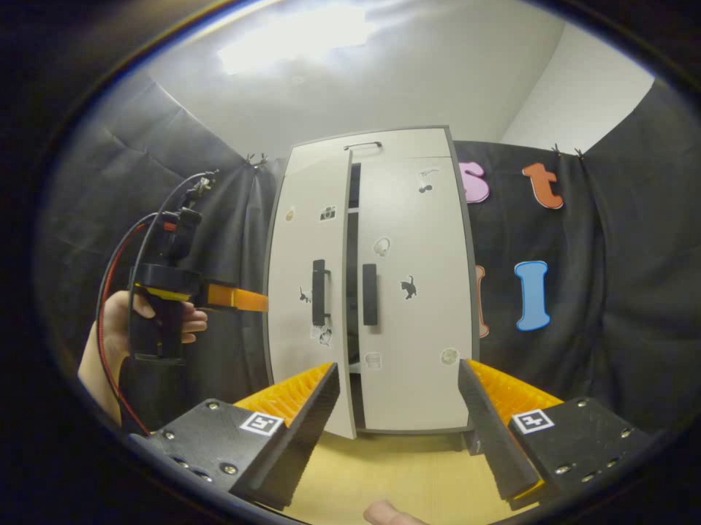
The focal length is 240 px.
[INFO] distance between the surface at (386, 111) and the tall white shoe cabinet at (397, 292): 212.4 cm
[INFO] the tall white shoe cabinet at (397, 292) z-depth: 52.8 cm
[INFO] distance from camera to the surface at (390, 334): 51.1 cm
